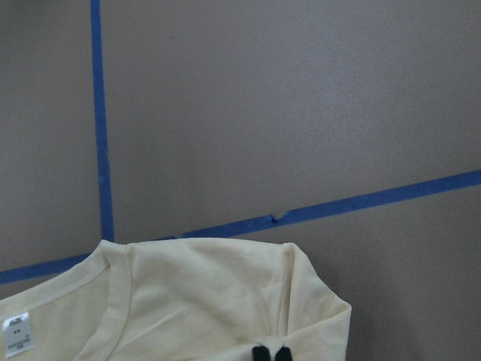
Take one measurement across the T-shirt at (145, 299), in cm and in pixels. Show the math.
True span ≈ 24.6 cm
Opposite edges: (5, 299), (340, 299)
Apparent span = 340 − 5 = 335 px
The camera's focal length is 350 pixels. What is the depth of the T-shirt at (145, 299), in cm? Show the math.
Distance from the camera = focal length × true span ÷ apparent span = 350 × 24.6 ÷ 335 = 25.7 cm
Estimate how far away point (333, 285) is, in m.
0.236
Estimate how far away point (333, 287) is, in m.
0.235
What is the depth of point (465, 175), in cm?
24.5
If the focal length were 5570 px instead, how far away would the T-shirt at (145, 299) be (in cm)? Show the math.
Distance from the camera = focal length × true span ÷ apparent span = 5570 × 24.6 ÷ 335 = 409.0 cm
